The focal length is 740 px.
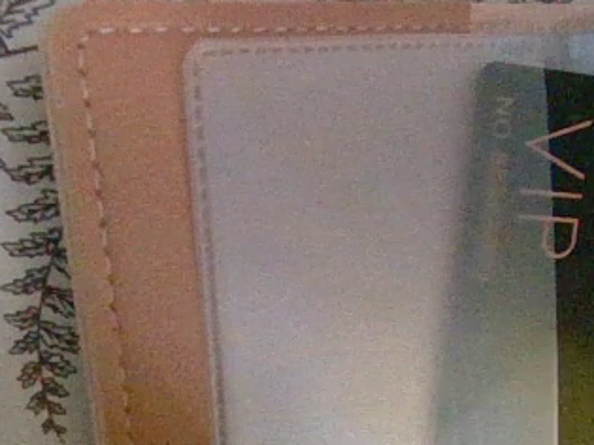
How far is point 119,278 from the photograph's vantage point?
8.3cm

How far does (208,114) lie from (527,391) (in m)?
0.065

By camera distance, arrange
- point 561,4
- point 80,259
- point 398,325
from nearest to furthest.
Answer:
point 80,259, point 398,325, point 561,4

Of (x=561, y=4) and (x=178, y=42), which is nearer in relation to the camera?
(x=178, y=42)

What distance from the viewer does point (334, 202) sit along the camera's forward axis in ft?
0.318

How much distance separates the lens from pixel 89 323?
0.264 feet

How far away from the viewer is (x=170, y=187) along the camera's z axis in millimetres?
86

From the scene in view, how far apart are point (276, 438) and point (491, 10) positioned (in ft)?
0.228

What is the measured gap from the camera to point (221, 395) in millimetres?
89

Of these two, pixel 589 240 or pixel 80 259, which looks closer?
pixel 80 259

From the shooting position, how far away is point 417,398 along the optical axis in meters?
0.104

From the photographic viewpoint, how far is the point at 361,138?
99 mm

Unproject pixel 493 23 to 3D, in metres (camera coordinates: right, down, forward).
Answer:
(0.028, -0.029, 0.112)

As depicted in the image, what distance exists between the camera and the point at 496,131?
0.359 ft

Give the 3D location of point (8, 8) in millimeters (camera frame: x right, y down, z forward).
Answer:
(-30, -22, 78)

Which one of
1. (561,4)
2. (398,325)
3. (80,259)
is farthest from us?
(561,4)

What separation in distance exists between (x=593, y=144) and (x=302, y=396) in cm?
5.8

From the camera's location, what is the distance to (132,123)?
0.274 ft

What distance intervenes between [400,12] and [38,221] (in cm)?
5.6

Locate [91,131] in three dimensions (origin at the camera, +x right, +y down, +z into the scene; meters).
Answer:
(-0.023, -0.010, 0.081)

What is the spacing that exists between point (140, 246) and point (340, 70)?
1.38 inches

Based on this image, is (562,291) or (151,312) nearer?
(151,312)
